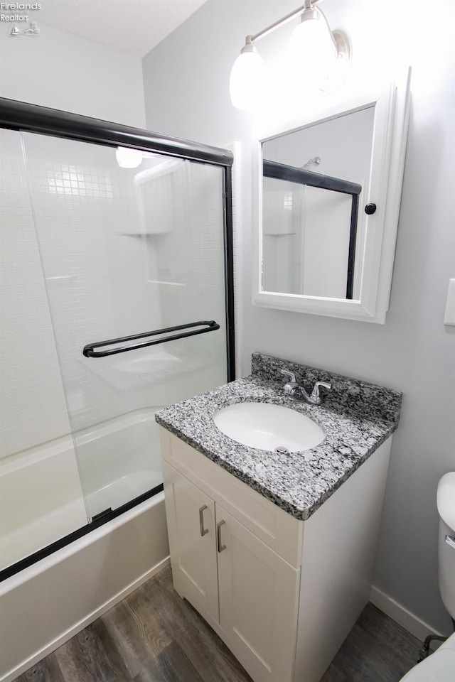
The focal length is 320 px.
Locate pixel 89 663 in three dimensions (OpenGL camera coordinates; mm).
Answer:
(-493, -1151, -1137)

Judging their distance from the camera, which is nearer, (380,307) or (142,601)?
(380,307)

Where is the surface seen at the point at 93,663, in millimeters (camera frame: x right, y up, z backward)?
(-477, -1150, -1134)

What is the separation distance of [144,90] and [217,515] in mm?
2104

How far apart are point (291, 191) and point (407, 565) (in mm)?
1417

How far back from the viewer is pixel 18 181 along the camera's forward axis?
150 cm

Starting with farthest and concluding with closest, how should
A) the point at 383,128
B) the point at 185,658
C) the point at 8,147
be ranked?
the point at 8,147
the point at 185,658
the point at 383,128

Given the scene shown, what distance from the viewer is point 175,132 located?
1.62 m

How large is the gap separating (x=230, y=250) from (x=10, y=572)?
1.48 metres

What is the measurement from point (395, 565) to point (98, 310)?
5.39ft

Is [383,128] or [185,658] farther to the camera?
[185,658]

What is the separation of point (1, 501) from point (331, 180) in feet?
6.61

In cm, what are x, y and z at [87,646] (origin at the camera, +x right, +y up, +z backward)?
(-52, -114, -119)

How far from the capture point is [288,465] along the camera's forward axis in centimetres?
84

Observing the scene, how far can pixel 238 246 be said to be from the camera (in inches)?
56.6

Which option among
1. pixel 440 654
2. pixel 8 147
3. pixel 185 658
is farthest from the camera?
pixel 8 147

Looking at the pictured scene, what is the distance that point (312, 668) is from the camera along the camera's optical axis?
3.20ft

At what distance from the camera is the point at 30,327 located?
1.64 metres

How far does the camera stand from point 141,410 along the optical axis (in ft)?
5.87

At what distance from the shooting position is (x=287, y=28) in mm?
1056

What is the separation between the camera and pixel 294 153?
3.63 ft

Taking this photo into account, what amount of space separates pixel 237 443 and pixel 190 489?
27 centimetres

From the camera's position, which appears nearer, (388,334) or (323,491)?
(323,491)
